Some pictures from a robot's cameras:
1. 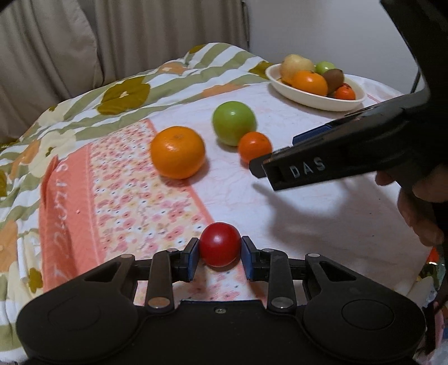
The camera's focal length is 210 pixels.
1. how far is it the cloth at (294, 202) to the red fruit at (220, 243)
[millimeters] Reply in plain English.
Straight-line distance, the cloth at (294, 202) to the red fruit at (220, 243): 91 millimetres.
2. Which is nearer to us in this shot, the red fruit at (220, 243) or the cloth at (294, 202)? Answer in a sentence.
In the comparison between the red fruit at (220, 243) and the cloth at (294, 202), the closer to the camera is the red fruit.
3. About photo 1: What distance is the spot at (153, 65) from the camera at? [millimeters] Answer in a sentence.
From the lens, the spot at (153, 65) is about 1109 millimetres away.
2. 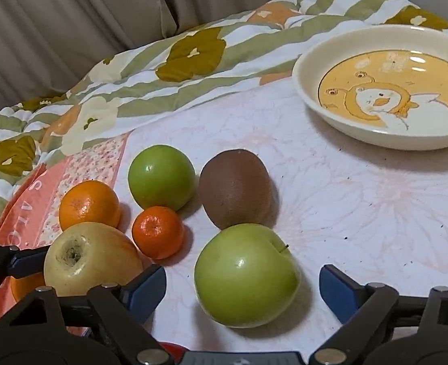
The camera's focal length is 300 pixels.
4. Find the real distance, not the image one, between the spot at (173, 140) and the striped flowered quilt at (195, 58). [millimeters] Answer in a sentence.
As the crow flies, the spot at (173, 140) to the striped flowered quilt at (195, 58) is 664 millimetres.
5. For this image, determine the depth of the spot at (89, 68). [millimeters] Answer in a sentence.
The depth of the spot at (89, 68) is 1303 millimetres.
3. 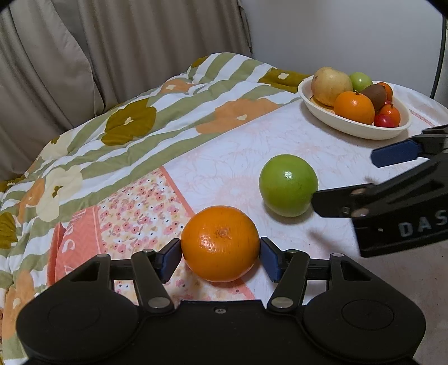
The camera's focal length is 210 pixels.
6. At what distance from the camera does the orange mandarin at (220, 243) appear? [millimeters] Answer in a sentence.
In this image, the depth of the orange mandarin at (220, 243) is roughly 129 millimetres.
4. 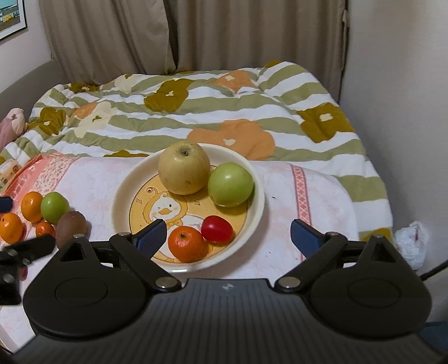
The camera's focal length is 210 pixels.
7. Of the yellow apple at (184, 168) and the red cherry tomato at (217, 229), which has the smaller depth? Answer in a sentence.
Of the yellow apple at (184, 168) and the red cherry tomato at (217, 229), the one in front from the camera's view is the red cherry tomato.
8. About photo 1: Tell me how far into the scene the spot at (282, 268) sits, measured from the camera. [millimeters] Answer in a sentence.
The camera's distance to the spot at (282, 268) comes out to 87 millimetres.
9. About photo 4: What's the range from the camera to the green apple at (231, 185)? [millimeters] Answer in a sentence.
Looking through the camera, the green apple at (231, 185) is about 237 millimetres away.
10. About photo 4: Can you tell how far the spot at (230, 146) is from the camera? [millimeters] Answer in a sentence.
In camera coordinates, the spot at (230, 146) has a depth of 632 millimetres.
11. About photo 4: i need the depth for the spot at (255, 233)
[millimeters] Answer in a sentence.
Looking through the camera, the spot at (255, 233) is about 241 millimetres away.
